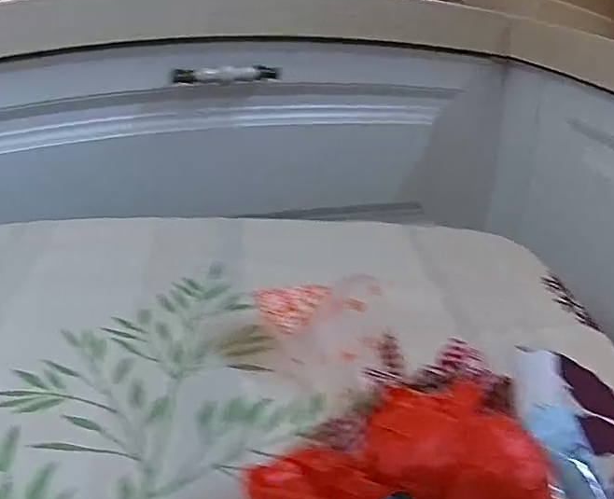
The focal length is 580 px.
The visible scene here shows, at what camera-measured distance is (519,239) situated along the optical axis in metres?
0.819

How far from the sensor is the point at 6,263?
1.146 ft

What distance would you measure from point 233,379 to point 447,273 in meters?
0.185

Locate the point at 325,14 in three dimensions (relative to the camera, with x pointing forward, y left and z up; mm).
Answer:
(625, -32, 271)

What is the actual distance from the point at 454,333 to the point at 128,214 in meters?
0.442

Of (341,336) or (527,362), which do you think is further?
(341,336)

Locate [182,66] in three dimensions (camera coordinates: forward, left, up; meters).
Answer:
(0.596, 0.126, 0.203)

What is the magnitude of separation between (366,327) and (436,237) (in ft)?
0.502

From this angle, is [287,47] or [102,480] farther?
[287,47]

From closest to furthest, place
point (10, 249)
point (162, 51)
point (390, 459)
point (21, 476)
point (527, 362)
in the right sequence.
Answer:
1. point (390, 459)
2. point (21, 476)
3. point (527, 362)
4. point (10, 249)
5. point (162, 51)

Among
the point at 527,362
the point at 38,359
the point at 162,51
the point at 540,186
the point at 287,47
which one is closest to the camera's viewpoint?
the point at 527,362

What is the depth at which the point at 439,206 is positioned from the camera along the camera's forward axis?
83.6 centimetres

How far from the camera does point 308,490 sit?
0.555 feet

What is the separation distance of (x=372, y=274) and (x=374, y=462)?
8.35 inches

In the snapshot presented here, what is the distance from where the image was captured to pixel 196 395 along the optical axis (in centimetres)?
24.8

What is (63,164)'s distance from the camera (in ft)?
1.919

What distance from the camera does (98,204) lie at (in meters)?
0.620

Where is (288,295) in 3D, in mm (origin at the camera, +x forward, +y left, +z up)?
(287, 9, -23)

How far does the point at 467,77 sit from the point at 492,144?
0.114 meters

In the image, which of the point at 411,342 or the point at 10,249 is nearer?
the point at 411,342

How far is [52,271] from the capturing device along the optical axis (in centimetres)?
34.2

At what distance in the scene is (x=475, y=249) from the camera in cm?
42.7

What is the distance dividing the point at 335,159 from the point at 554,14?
0.494 m
